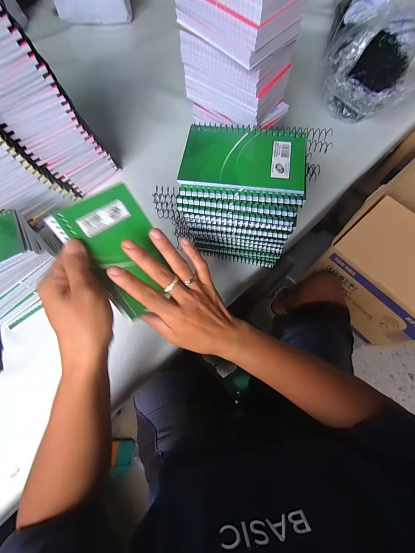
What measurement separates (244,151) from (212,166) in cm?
3.8

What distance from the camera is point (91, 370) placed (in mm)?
221

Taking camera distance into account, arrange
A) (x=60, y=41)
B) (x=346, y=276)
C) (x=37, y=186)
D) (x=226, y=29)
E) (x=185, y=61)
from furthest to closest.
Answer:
(x=60, y=41)
(x=346, y=276)
(x=37, y=186)
(x=185, y=61)
(x=226, y=29)

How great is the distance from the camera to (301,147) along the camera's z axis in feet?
0.845

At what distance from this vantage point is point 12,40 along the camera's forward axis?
0.253m

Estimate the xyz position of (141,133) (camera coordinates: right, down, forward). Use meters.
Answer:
(-0.141, -0.305, 0.508)

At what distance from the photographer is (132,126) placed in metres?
0.513

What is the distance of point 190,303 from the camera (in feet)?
0.813

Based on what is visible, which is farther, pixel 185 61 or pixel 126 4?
pixel 126 4

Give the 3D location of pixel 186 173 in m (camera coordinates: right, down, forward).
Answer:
(-0.022, -0.109, 0.253)

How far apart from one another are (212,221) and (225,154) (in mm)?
72

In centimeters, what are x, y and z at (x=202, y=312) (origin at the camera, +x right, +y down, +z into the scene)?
(-0.6, 3.9, 25.4)

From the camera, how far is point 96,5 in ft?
1.886

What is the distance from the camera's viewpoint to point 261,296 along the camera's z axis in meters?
1.044

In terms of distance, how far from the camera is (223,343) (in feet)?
0.880

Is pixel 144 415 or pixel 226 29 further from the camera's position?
pixel 144 415

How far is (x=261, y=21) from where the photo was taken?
0.233 metres

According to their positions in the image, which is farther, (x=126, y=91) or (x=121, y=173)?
(x=126, y=91)

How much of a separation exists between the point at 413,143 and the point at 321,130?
357 mm

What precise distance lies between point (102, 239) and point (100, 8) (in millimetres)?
715

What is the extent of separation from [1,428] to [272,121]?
606 millimetres

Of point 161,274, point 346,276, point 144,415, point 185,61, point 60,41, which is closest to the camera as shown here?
point 161,274

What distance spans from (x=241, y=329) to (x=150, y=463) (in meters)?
0.332
